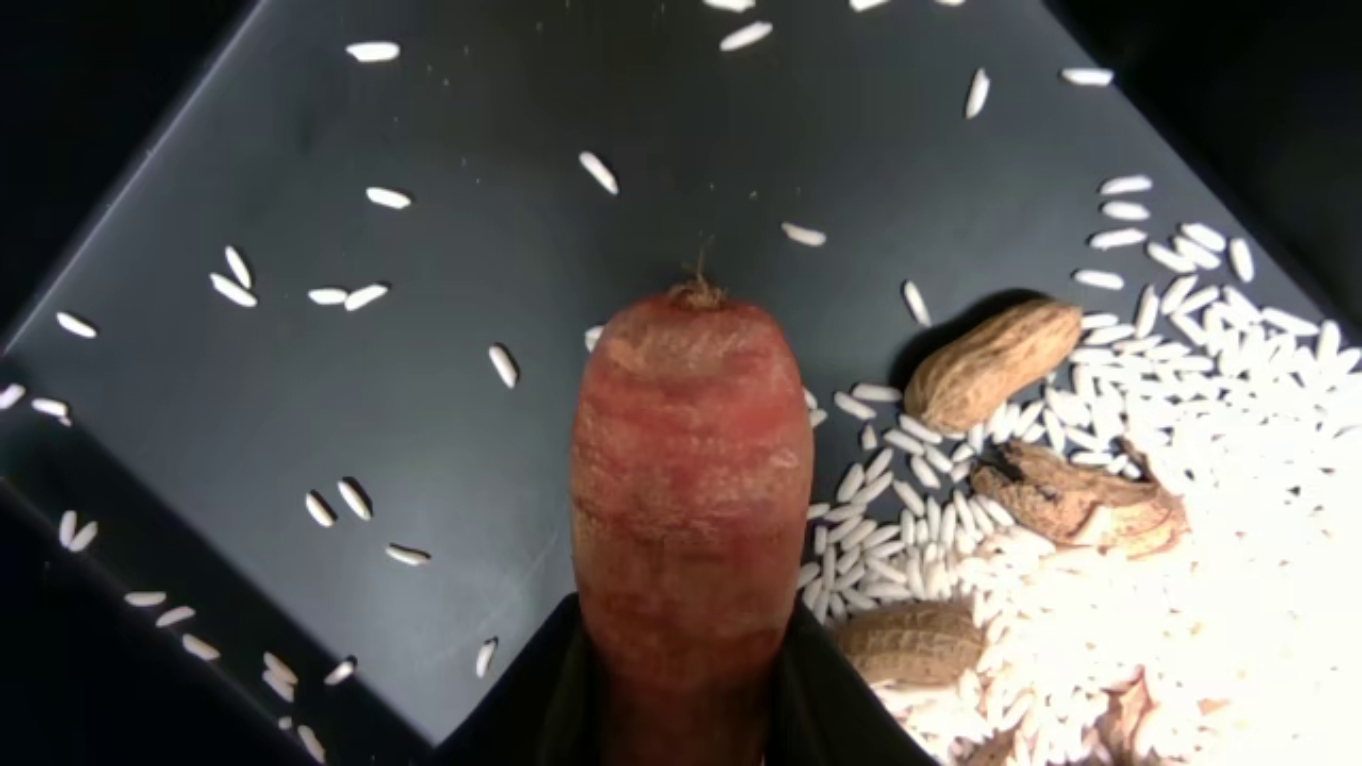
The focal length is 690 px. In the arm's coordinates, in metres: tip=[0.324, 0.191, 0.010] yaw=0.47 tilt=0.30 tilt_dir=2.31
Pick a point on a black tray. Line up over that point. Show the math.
Black tray: pixel (243, 405)
Spot straight below the gripper: (676, 629)
Gap right in the picture ≈ -0.072 m
Gap up in the picture ≈ 0.026 m
Picture right, in the arm's axes = (cos(yaw), sin(yaw)) = (cos(0.47), sin(0.47)) = (0.892, 0.453)
Picture up, in the arm's axes = (-sin(yaw), cos(yaw)) = (-0.453, 0.892)
Move = gap right · picture right + gap up · picture up = -0.072 · (0.892, 0.453) + 0.026 · (-0.453, 0.892) = (-0.076, -0.009) m
Target = tip + move = (0.324, 0.191) + (-0.076, -0.009) = (0.248, 0.182) m
Length of the move = √((-0.076)² + (-0.009)²) = 0.077 m
Lined up before the move (within 0.02 m)? 0.077 ≥ 0.02, so no
